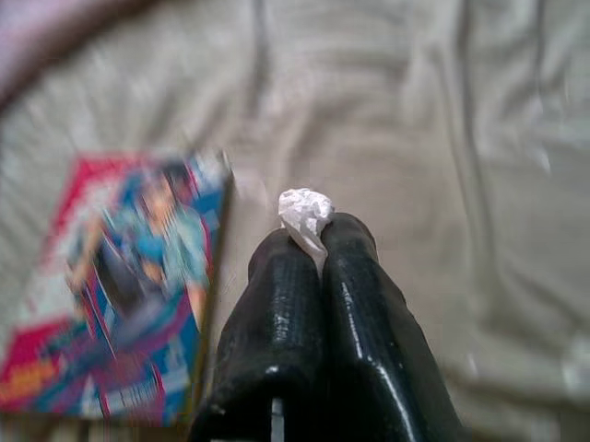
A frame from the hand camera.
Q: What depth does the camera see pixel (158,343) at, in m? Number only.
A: 0.217
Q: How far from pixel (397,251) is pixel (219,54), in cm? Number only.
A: 22.8
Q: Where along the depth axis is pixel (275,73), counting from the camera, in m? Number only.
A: 0.308
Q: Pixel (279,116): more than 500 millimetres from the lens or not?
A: Nope.
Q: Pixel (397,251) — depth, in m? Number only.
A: 0.239
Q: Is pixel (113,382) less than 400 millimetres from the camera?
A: Yep.
